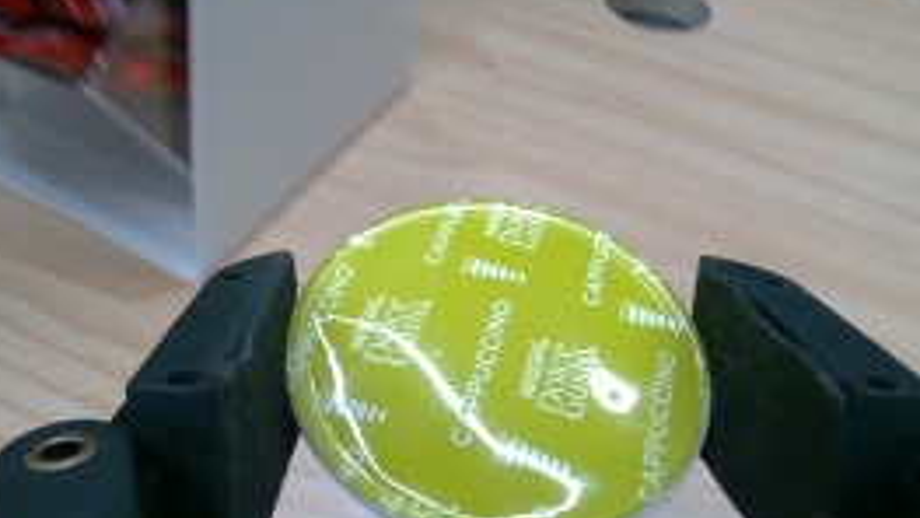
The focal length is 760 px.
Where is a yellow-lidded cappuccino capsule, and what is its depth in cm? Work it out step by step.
Position in the image: (501, 393)
Endpoints: (303, 420), (693, 336)
Size in the image = √((693 − 303)² + (420 − 336)²) = 399 px
Real size ≈ 4.8 cm
Depth = focal length × real size ÷ size in the image = 760 × 4.8 ÷ 399 = 9.1 cm
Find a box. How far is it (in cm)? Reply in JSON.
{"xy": [96, 138], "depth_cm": 26.8}
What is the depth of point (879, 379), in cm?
7.2
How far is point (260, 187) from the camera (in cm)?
23.5
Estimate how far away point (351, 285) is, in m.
0.096
